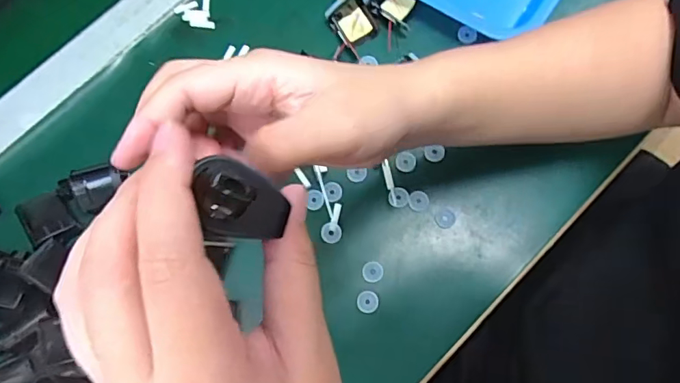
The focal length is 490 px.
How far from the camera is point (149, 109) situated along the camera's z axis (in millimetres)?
224

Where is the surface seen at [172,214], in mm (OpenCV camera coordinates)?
(-49, 7, 143)

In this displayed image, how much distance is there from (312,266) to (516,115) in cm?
19.3

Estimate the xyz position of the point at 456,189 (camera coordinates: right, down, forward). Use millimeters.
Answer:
(100, -2, 419)

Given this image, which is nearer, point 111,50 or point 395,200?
point 395,200

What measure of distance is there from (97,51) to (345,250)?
30.1cm

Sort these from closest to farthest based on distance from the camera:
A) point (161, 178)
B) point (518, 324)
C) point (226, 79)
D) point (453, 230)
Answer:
1. point (161, 178)
2. point (226, 79)
3. point (518, 324)
4. point (453, 230)

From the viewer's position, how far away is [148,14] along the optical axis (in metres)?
0.47

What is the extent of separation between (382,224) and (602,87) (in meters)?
0.19

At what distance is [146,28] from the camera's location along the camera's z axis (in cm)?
46.9

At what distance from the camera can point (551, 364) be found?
1.096 feet

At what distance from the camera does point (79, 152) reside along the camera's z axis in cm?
44.1

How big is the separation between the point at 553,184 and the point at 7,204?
1.550ft

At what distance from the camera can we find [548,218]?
16.10 inches

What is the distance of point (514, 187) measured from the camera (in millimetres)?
416

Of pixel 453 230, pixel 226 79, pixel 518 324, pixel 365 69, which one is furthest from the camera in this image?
pixel 453 230

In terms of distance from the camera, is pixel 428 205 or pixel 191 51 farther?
pixel 191 51

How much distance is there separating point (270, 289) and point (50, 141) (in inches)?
13.96

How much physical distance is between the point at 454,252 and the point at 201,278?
1.012 feet

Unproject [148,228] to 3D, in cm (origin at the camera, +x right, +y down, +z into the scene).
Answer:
(-5.6, 1.1, 14.2)

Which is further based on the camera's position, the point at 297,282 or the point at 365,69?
the point at 365,69

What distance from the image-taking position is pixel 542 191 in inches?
16.23

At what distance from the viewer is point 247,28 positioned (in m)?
0.46
